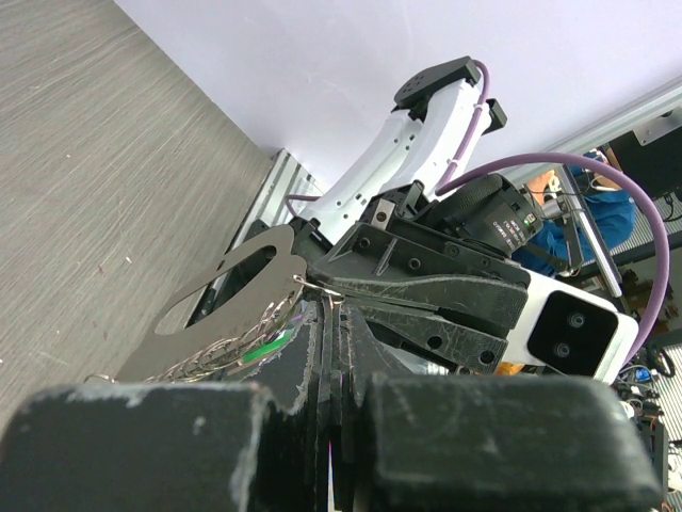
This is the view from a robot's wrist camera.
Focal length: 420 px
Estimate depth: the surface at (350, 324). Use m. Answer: Close to 0.115m.
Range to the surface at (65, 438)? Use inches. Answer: About 1.2in.
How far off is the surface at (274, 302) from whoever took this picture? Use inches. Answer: The camera is 6.6in from the surface at (274, 302).
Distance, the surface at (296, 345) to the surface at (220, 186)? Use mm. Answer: My estimate is 590mm.
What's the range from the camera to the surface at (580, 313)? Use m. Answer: Its depth is about 0.224m.
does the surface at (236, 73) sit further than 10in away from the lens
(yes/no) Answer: yes
